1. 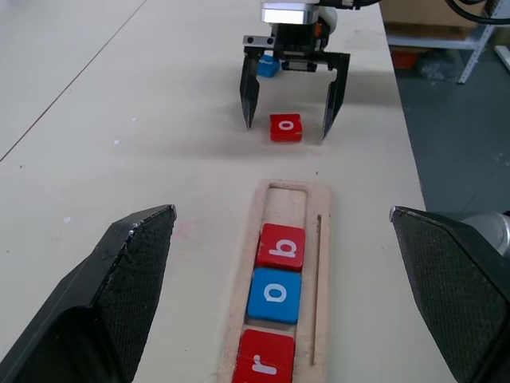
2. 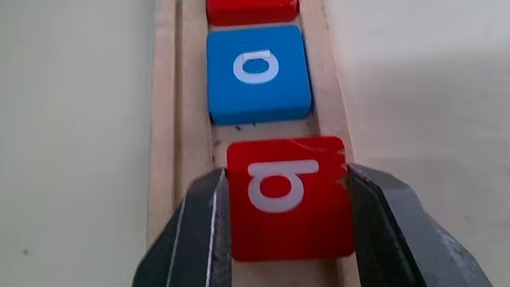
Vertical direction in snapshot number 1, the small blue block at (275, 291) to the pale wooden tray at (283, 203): up.
